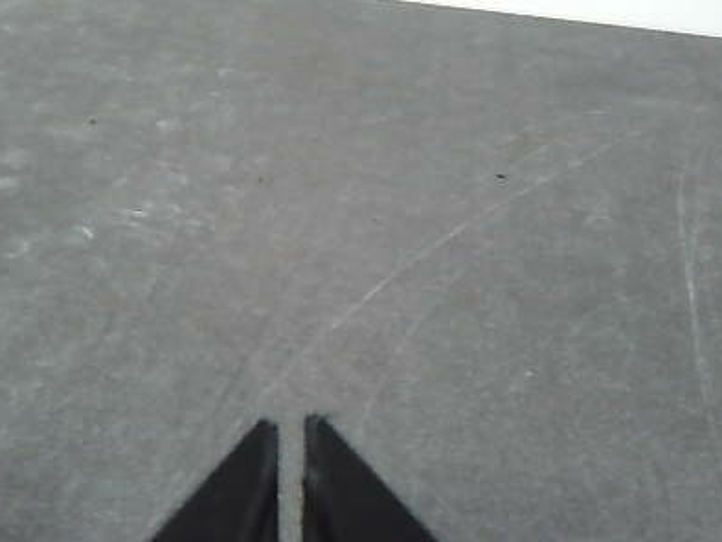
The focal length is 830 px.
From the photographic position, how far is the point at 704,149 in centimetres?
51.8

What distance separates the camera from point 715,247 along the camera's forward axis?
424mm

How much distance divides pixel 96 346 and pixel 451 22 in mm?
454

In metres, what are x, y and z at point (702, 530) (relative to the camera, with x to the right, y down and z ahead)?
(0.107, 0.082, 0.277)

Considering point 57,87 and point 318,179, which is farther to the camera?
point 57,87

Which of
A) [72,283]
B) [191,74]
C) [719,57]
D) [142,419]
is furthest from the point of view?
[719,57]

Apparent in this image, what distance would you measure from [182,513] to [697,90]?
1.915 ft

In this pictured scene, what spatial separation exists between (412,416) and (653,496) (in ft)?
0.266

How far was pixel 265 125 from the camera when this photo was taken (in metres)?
0.469

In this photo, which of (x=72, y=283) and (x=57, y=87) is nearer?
(x=72, y=283)

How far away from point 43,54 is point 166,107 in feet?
0.352

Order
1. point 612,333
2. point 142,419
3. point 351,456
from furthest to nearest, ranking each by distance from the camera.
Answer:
point 612,333 > point 142,419 > point 351,456

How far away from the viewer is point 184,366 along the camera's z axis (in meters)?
0.301

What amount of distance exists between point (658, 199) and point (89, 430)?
0.323 m

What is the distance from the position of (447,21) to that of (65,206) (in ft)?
1.287

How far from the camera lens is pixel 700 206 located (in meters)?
0.457

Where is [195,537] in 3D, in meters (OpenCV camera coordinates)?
(-0.018, 0.028, 0.088)

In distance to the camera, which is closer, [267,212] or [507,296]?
[507,296]

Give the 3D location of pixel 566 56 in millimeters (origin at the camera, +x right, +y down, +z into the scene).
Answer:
(152, -160, 629)

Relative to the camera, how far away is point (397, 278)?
0.365m

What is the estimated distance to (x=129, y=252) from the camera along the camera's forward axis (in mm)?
353

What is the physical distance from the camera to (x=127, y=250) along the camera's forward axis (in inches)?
13.92

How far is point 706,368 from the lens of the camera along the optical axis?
345 mm
